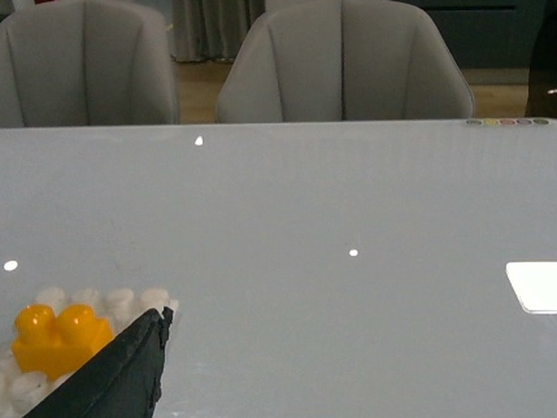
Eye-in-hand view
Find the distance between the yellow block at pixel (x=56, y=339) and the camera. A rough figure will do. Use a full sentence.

The camera sees the yellow block at pixel (x=56, y=339) at a depth of 0.39m.

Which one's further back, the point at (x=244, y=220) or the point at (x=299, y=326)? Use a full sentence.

Comparing the point at (x=299, y=326) and the point at (x=244, y=220), the more distant object is the point at (x=244, y=220).

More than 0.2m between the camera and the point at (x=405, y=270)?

Yes.

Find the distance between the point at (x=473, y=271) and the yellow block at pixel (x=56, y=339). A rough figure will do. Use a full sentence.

The estimated distance from the yellow block at pixel (x=56, y=339) to the point at (x=473, y=271) is 0.38m.

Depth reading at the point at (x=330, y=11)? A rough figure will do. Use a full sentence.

The z-distance from the camera to the point at (x=330, y=11) is 0.96m.

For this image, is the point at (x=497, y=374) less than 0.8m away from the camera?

Yes.

